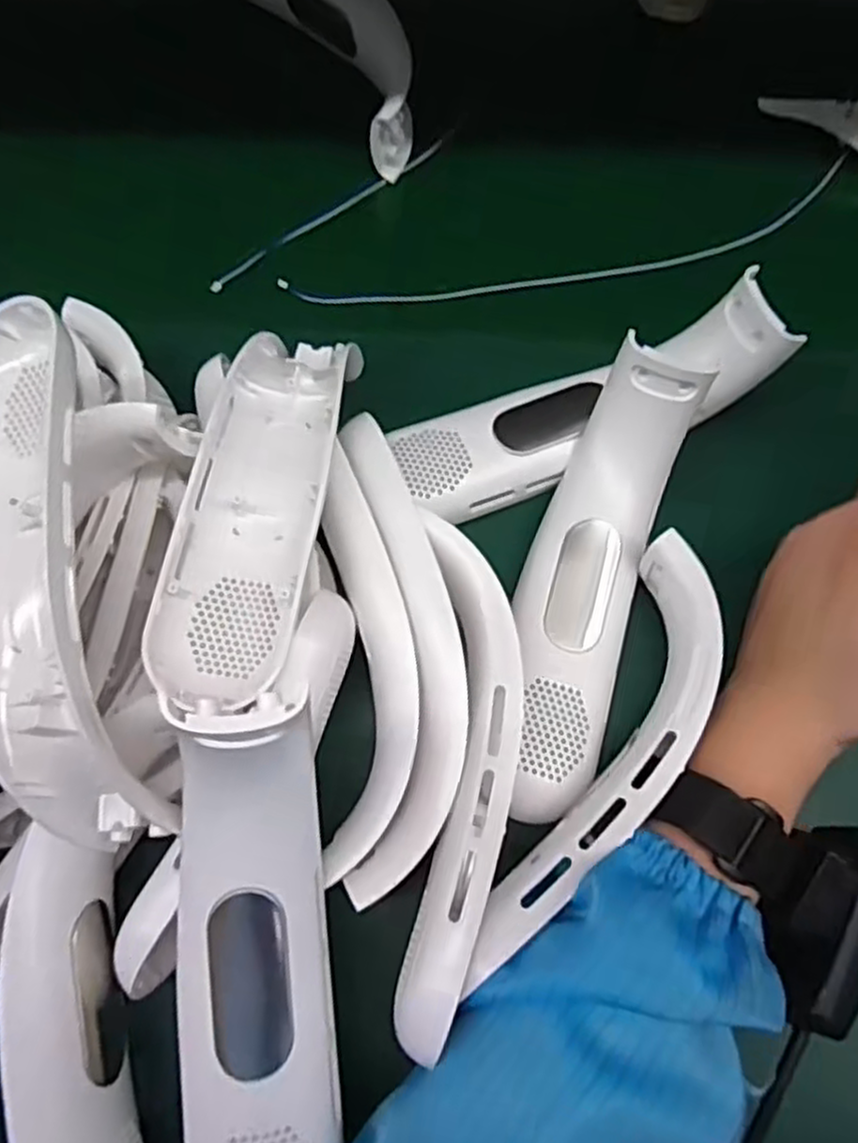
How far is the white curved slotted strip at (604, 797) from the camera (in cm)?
28.5
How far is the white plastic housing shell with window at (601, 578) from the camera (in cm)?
30.9
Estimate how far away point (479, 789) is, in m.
0.27
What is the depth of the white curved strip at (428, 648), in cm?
29.5
